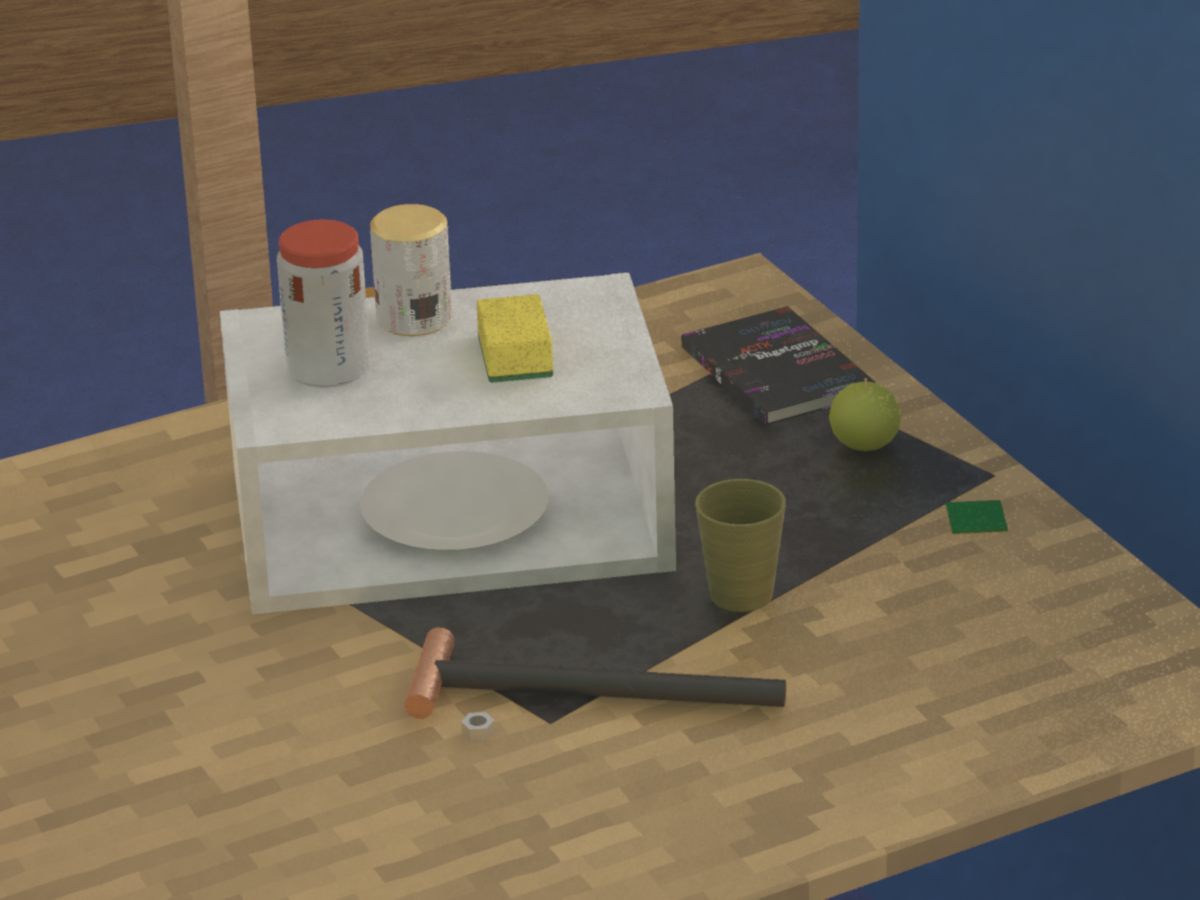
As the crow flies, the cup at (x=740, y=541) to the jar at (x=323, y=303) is 1.5 ft.
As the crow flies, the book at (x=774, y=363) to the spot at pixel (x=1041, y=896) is 2.5 ft.
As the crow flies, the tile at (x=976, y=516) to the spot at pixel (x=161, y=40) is 10.6 ft.
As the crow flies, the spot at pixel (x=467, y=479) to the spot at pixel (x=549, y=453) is 0.3 ft.
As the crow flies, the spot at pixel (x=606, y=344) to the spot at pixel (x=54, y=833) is 2.4 ft.
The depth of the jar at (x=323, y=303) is 11.4 ft.
